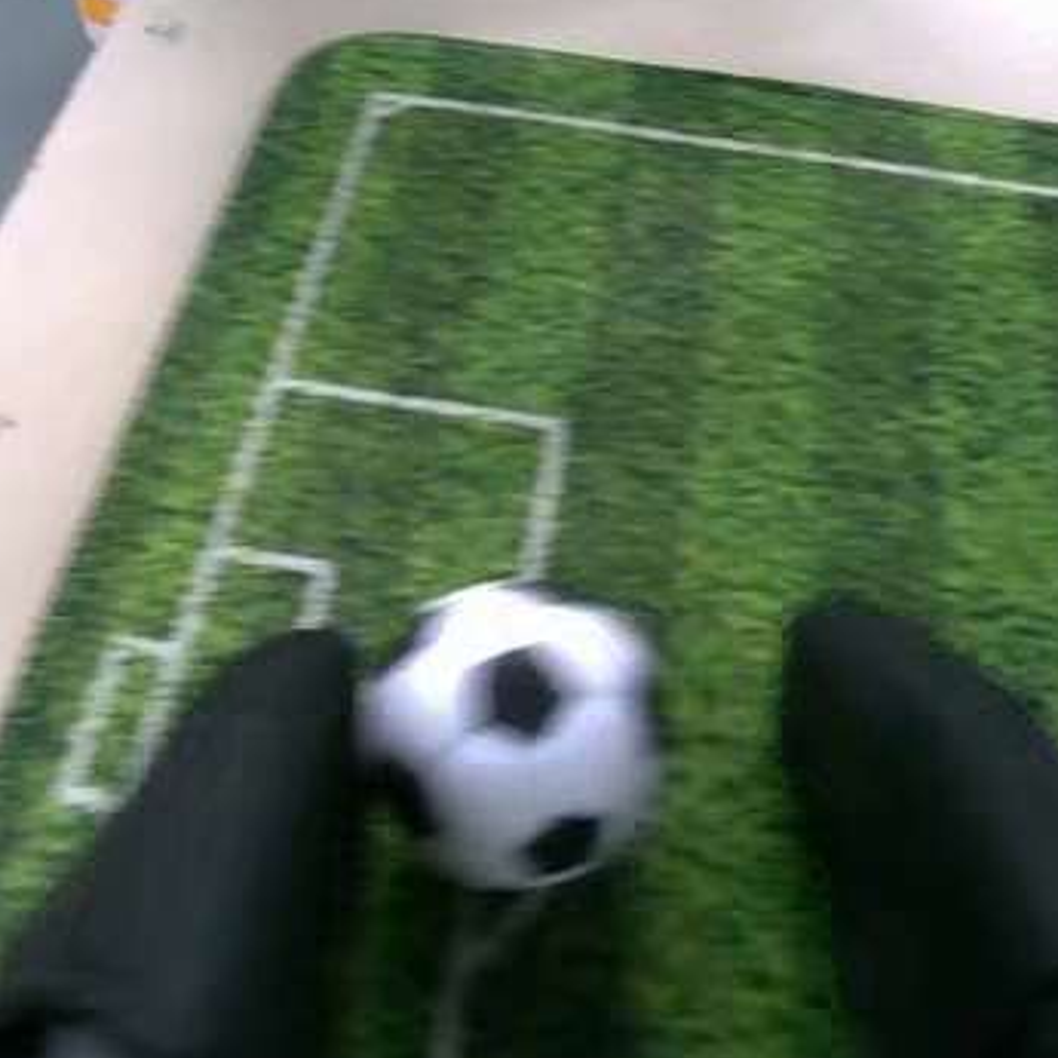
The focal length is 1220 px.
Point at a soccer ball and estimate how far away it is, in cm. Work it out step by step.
Position in the image: (513, 737)
Edge pixels: (513, 584), (513, 887)
Size in pixels = 887 - 584 = 303 px
Physical size ≈ 2.2 cm
Distance from the camera = focal length × physical size / size in pixels = 1220 × 2.2 / 303 = 8.9 cm
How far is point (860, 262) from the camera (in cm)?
14.3
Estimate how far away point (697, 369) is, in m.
0.134
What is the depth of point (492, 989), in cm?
9.4
